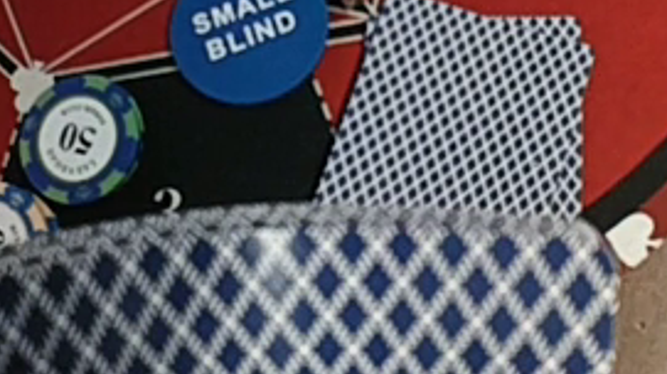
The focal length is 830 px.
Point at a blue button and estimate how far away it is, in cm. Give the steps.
Pixel: (252, 20)
Edges: (173, 29), (328, 29)
Size in the image = 328 − 173 = 155 px
True size ≈ 4.8 cm
Distance = focal length × true size ÷ size in the image = 830 × 4.8 ÷ 155 = 25.7 cm
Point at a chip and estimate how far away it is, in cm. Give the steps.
Pixel: (82, 136)
Edges: (81, 77), (81, 205)
Size in the image = 205 − 77 = 128 px
True size ≈ 3.9 cm
Distance = focal length × true size ÷ size in the image = 830 × 3.9 ÷ 128 = 25.3 cm
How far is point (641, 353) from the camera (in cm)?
20.1
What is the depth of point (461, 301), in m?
0.061
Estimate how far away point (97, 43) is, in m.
0.260
